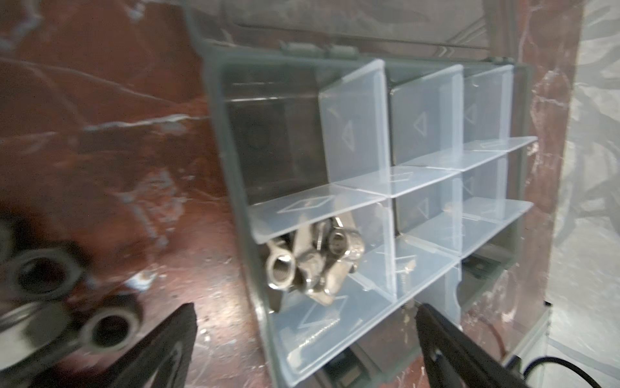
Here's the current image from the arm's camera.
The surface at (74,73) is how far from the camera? 93mm.
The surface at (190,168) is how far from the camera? 119mm.
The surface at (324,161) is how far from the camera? 159mm.
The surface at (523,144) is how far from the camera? 198mm.
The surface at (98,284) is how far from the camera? 106mm.
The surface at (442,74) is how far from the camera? 145mm.
